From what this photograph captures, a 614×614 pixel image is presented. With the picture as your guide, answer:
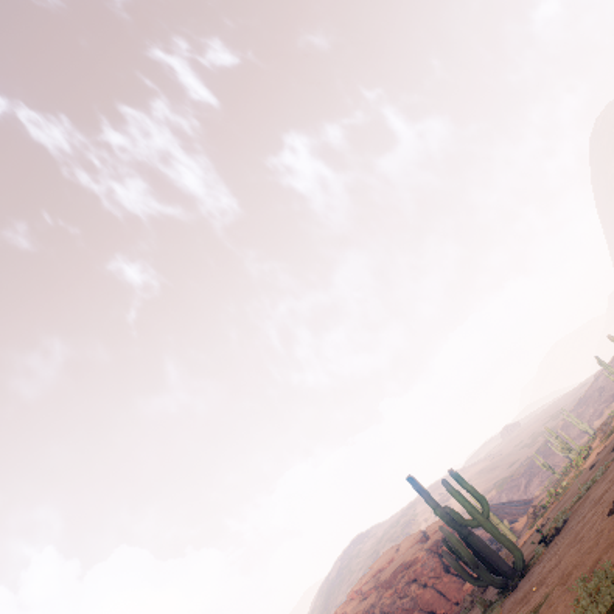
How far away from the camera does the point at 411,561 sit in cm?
2359

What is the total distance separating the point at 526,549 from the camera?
15823 mm

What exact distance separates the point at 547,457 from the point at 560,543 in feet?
204

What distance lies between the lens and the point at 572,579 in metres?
6.34

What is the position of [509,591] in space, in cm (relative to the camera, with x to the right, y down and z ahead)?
(503, 700, 1150)

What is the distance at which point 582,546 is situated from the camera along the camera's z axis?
7647mm

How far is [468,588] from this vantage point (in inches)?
814

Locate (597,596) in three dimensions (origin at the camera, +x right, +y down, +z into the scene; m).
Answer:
(2.93, 2.90, 4.54)

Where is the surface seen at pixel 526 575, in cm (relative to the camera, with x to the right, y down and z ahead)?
(534, 649, 1122)

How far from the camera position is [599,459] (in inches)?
663

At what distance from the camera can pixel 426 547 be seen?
23.7 meters

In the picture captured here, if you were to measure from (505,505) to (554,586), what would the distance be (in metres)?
39.3

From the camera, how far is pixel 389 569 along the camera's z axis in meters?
25.1

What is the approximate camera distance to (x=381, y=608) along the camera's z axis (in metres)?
22.8

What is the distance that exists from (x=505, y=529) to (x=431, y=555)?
719 centimetres
